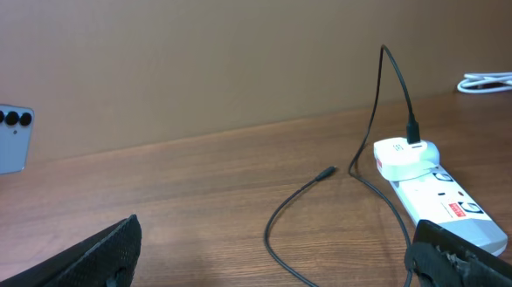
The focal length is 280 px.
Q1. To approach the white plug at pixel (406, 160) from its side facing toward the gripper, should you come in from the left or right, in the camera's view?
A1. left

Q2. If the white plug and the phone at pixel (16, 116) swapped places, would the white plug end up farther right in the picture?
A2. no

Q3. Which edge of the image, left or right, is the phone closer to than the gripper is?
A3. left

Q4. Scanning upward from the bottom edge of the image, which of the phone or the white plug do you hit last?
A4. the phone

